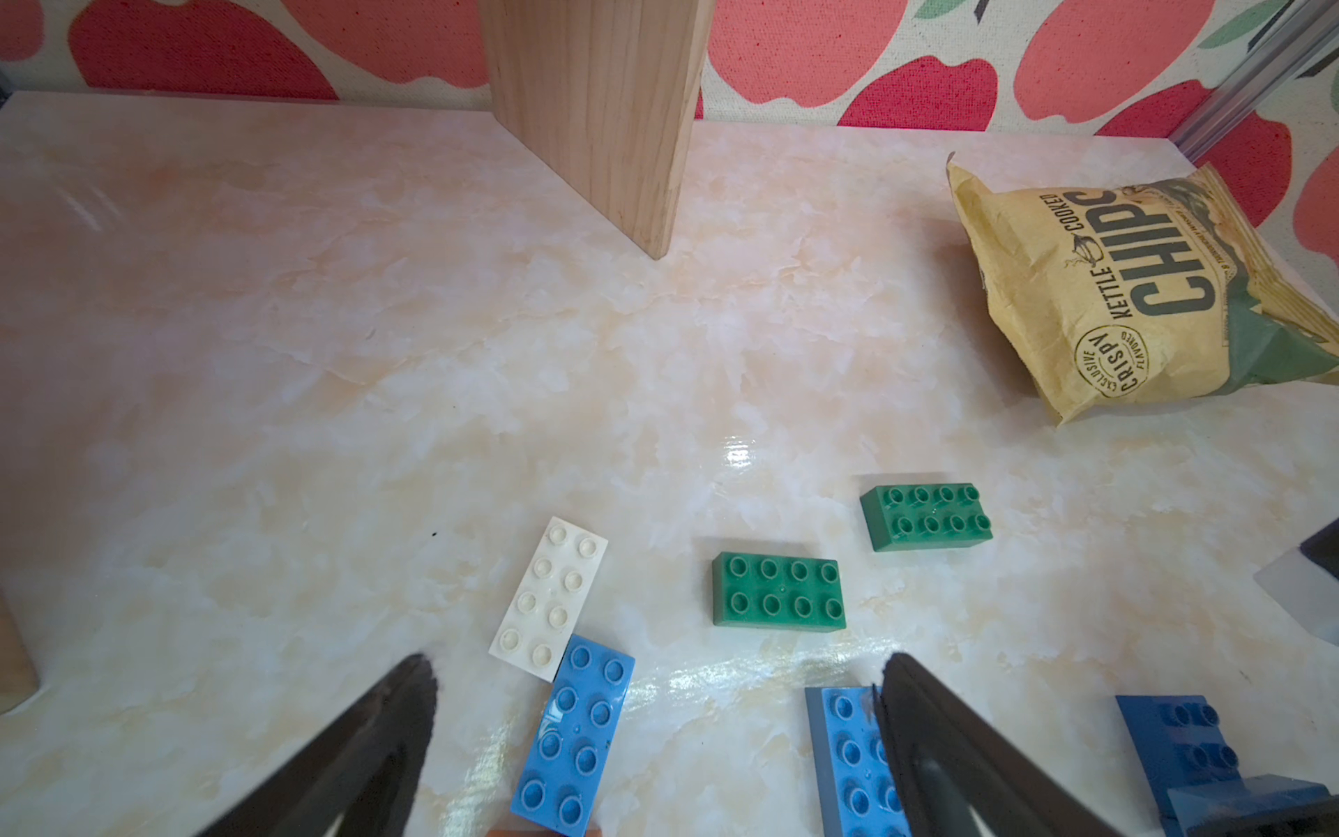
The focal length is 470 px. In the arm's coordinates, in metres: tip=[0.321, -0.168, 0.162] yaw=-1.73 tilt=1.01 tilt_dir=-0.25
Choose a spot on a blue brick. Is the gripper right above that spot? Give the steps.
Blue brick: at (569, 754)
Spot straight below the gripper: (620, 690)
Offset right in the picture ~ -0.020 m
Offset up in the picture ~ -0.021 m
Picture right, in the arm's axes = (cos(yaw), sin(yaw)) = (cos(-1.73), sin(-1.73)) = (-0.159, -0.987)
Picture up, in the arm's axes = (-sin(yaw), cos(yaw)) = (0.987, -0.159)
Move = offset right * picture right + offset up * picture up = -0.020 * (-0.159, -0.987) + (-0.021) * (0.987, -0.159) = (-0.018, 0.023) m
Target = tip + move = (0.321, -0.168) + (-0.018, 0.023) = (0.303, -0.145) m
Length of the move = sqrt((-0.018)**2 + 0.023**2) = 0.029 m
Lined up (within 0.02 m)? 0.029 >= 0.02, so no
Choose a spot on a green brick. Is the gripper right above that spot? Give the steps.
Green brick: at (769, 591)
Spot straight below the gripper: (620, 690)
Offset right in the picture ~ 0.073 m
Offset up in the picture ~ 0.041 m
Picture right, in the arm's axes = (cos(yaw), sin(yaw)) = (cos(-1.73), sin(-1.73)) = (-0.159, -0.987)
Picture up, in the arm's axes = (-sin(yaw), cos(yaw)) = (0.987, -0.159)
Move = offset right * picture right + offset up * picture up = 0.073 * (-0.159, -0.987) + 0.041 * (0.987, -0.159) = (0.029, -0.079) m
Target = tip + move = (0.321, -0.168) + (0.029, -0.079) = (0.350, -0.247) m
Length of the move = sqrt(0.029**2 + (-0.079)**2) = 0.084 m
Lined up (within 0.02 m)? 0.084 >= 0.02, so no
